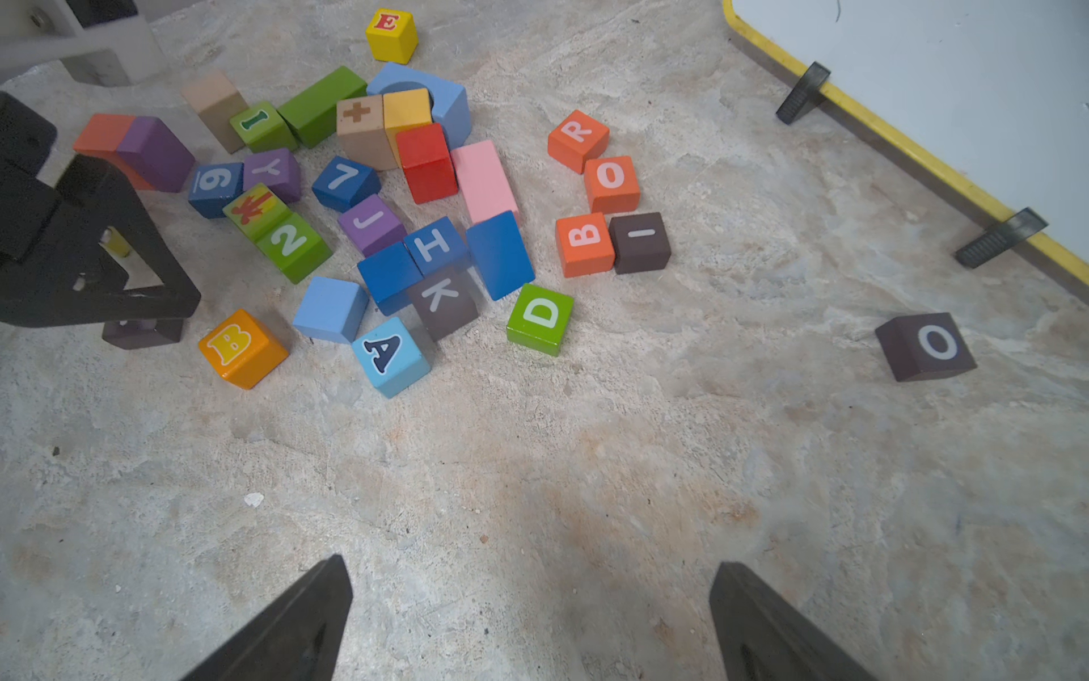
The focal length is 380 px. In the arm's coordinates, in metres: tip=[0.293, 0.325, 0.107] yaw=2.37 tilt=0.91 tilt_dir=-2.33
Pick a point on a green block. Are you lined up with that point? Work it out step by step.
Green block: pixel (308, 112)
Where the gripper would land, going straight down: (533, 568)
Gap right in the picture: about -0.163 m
Gap up in the picture: about 0.272 m
Picture right, in the arm's axes = (cos(yaw), sin(yaw)) = (cos(2.37), sin(2.37)) = (-0.717, 0.697)
Picture up, in the arm's axes = (-sin(yaw), cos(yaw)) = (-0.697, -0.717)
Move = gap right * picture right + gap up * picture up = -0.163 * (-0.717, 0.697) + 0.272 * (-0.697, -0.717) = (-0.073, -0.309) m
Target = tip + move = (0.293, 0.325) + (-0.073, -0.309) = (0.220, 0.016) m
Distance to move = sqrt((-0.073)^2 + (-0.309)^2) = 0.318 m
Lined up (within 0.02 m)? 0.318 >= 0.02, so no
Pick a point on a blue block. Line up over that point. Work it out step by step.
Blue block: pixel (497, 247)
Where the gripper would land, going straight down: (533, 568)
Gap right in the picture: about -0.022 m
Gap up in the picture: about 0.156 m
Picture right, in the arm's axes = (cos(yaw), sin(yaw)) = (cos(2.37), sin(2.37)) = (-0.717, 0.697)
Picture up, in the arm's axes = (-sin(yaw), cos(yaw)) = (-0.697, -0.717)
Move = gap right * picture right + gap up * picture up = -0.022 * (-0.717, 0.697) + 0.156 * (-0.697, -0.717) = (-0.093, -0.127) m
Target = tip + move = (0.293, 0.325) + (-0.093, -0.127) = (0.200, 0.198) m
Distance to move = sqrt((-0.093)^2 + (-0.127)^2) = 0.157 m
Already lined up (within 0.02 m)? 0.157 >= 0.02, so no
